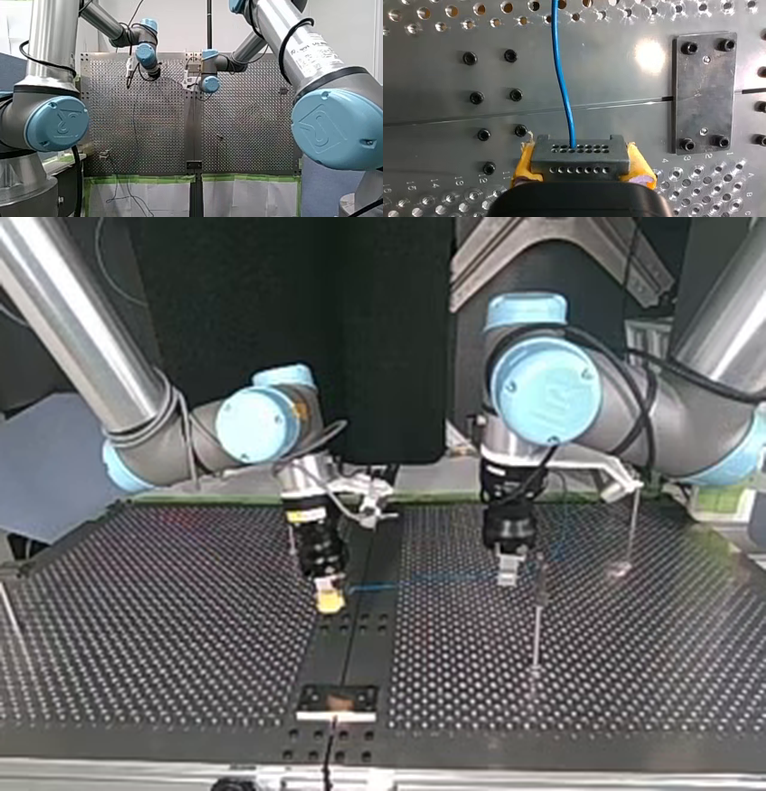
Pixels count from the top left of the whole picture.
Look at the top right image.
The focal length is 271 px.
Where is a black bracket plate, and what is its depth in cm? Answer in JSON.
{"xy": [705, 92], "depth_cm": 22.6}
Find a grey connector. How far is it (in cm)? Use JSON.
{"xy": [579, 153], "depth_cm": 11.3}
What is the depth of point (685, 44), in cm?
21.3
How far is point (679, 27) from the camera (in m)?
0.216
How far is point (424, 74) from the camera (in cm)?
20.9
